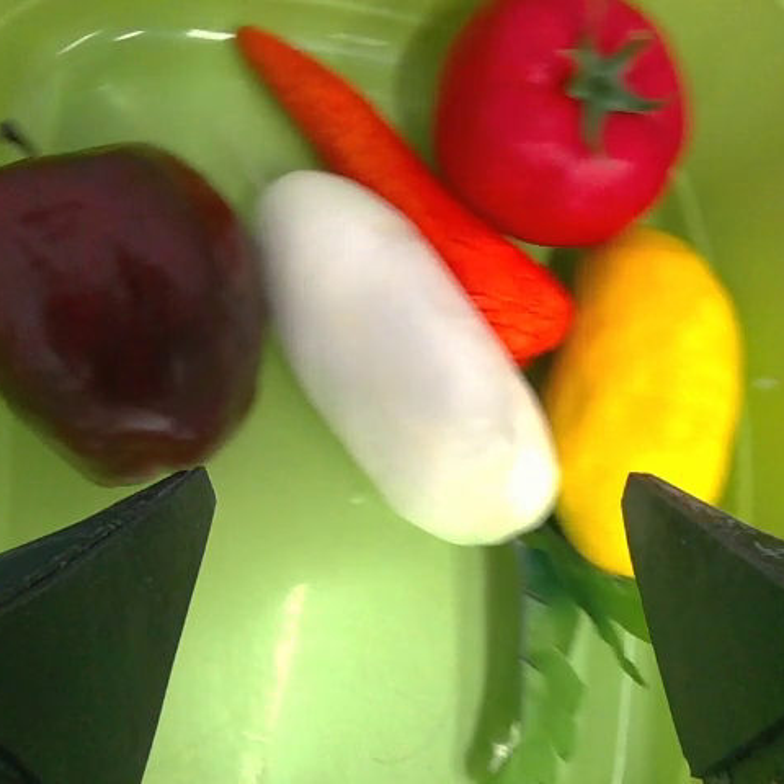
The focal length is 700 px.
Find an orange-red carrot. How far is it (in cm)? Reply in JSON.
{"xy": [515, 289], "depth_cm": 22.2}
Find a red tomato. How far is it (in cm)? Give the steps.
Pixel: (562, 97)
Opposite edges: (435, 123), (686, 123)
Apparent size = 686 − 435 = 251 px
Real size ≈ 7.5 cm
Distance = focal length × real size ÷ apparent size = 700 × 7.5 ÷ 251 = 20.9 cm
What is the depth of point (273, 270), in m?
0.197
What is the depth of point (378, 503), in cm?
24.1
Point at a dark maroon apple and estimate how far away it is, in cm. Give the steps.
Pixel: (97, 245)
Opposite edges: (9, 404), (204, 182)
Apparent size = √((204 − 9)² + (404 − 182)²) = 295 px
Real size ≈ 6.9 cm
Distance = focal length × real size ÷ apparent size = 700 × 6.9 ÷ 295 = 16.4 cm
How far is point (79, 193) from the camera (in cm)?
15.2
